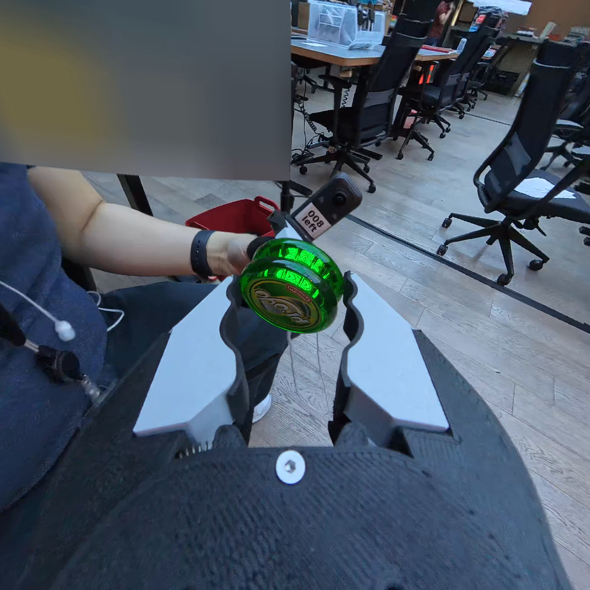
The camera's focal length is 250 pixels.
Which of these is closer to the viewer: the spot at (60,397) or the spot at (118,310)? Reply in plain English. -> The nearer one is the spot at (60,397).
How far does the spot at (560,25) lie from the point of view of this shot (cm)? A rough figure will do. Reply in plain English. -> Depth: 464 cm.
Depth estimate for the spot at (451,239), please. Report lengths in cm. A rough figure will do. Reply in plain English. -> Somewhere near 159 cm.
